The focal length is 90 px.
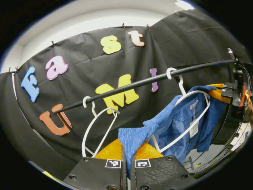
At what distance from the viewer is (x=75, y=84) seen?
0.590m

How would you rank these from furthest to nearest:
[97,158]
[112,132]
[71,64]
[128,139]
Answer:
[112,132] → [71,64] → [128,139] → [97,158]

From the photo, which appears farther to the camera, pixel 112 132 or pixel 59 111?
pixel 112 132

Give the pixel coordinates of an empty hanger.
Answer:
[89, 126]

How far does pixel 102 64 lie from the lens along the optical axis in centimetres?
65.7

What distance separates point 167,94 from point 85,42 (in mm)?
1043

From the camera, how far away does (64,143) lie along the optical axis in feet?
1.814

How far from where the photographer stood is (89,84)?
63.2 cm

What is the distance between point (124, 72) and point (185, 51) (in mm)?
674

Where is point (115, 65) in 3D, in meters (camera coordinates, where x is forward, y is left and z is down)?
(0.699, 0.094, -0.287)

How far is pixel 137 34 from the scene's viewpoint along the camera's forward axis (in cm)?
72.3

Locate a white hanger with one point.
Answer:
(188, 94)

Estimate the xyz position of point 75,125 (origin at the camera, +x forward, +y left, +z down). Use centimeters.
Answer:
(59.3, 42.6, 27.9)

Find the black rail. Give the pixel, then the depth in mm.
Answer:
(131,85), 243 mm

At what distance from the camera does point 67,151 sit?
1.804 feet

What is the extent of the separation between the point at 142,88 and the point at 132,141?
716mm

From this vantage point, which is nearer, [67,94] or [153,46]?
[67,94]

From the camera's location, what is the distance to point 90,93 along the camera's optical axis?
25.14 inches

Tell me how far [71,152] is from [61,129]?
32.8 cm

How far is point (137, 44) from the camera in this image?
2.419 ft
